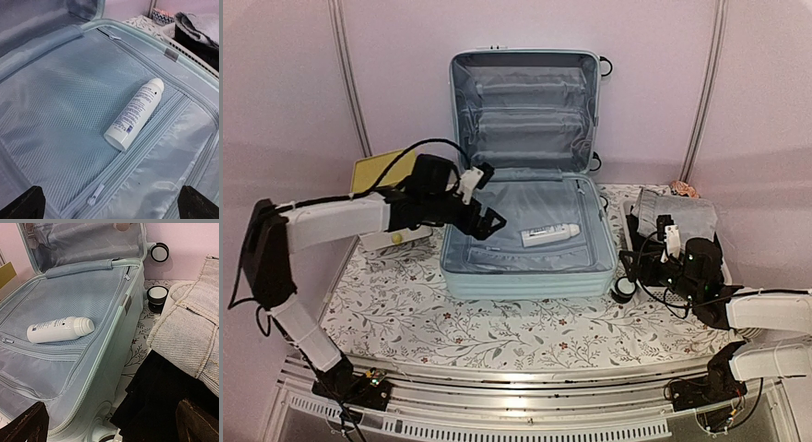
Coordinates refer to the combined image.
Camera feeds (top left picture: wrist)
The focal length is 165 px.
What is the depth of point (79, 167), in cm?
22.4
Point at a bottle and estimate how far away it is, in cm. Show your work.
Position in the image: (136, 111)
Edge pixels: (126, 105), (147, 120)
Apparent span = √((147 − 126)² + (120 − 105)²) = 26 px
Physical span ≈ 4.2 cm
Distance = focal length × physical span / apparent span = 165 × 4.2 / 26 = 26.7 cm
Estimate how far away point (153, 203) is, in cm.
20.0
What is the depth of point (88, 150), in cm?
24.4
